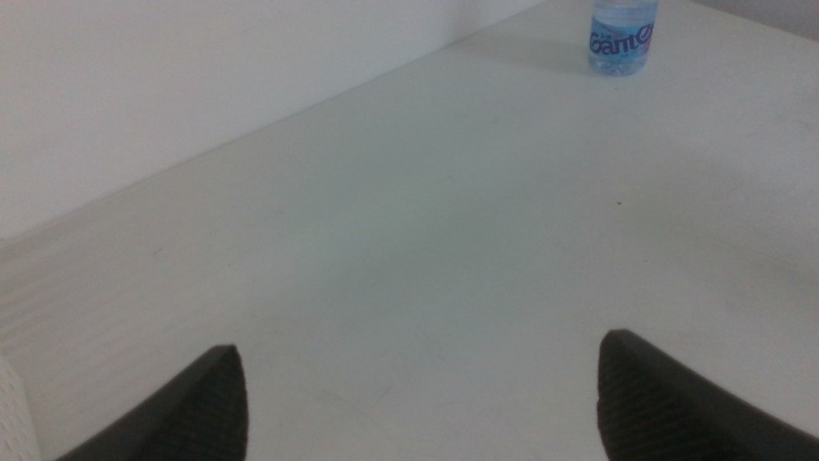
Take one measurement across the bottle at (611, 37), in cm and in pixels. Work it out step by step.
True size ≈ 6.2 cm
Edge pixels: (590, 37), (650, 37)
Apparent size = 650 - 590 = 60 px
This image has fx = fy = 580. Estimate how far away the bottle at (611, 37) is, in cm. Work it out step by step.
Depth = focal length × true size / apparent size = 580 × 6.2 / 60 = 59.9 cm
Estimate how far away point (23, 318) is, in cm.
51.0
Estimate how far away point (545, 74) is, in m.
0.687
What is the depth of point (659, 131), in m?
0.574
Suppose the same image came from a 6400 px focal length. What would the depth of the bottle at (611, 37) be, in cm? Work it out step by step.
Depth = focal length × true size / apparent size = 6400 × 6.2 / 60 = 661.3 cm
